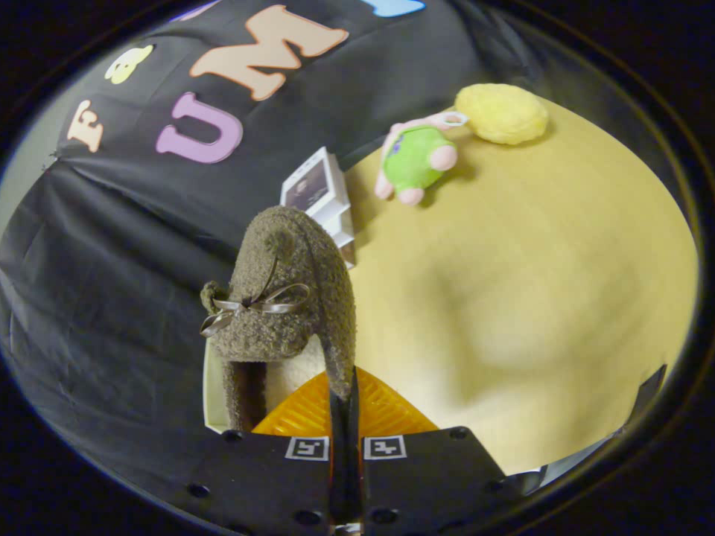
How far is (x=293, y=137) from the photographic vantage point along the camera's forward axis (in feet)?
2.160

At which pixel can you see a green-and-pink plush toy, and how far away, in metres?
(416, 158), 0.339 metres

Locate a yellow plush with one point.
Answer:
(502, 113)

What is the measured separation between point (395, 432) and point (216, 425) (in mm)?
442

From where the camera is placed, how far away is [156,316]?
0.686 meters

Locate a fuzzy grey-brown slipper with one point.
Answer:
(282, 298)

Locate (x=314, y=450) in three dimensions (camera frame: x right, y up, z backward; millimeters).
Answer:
(-14, -69, -58)

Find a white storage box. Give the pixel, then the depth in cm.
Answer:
[321,195], 43.8 cm

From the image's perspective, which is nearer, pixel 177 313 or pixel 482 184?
pixel 482 184

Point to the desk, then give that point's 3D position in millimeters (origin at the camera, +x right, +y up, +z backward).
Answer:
(535,298), at (226, -40, -246)

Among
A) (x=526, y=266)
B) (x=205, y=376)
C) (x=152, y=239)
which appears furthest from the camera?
(x=152, y=239)

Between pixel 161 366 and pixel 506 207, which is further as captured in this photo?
pixel 161 366

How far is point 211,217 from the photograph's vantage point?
3.000 feet

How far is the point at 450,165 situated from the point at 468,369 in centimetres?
33.0

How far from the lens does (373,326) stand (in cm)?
38.5

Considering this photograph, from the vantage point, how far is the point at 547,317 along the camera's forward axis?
0.741 ft

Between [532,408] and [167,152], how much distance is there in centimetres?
118.1

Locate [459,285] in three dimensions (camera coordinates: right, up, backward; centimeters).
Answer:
(14.4, -2.7, -32.2)

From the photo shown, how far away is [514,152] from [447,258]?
27.5 centimetres

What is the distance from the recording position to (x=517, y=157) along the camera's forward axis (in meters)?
0.322

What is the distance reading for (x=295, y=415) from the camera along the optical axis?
8.7 centimetres

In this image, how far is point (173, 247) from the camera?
32.53 inches
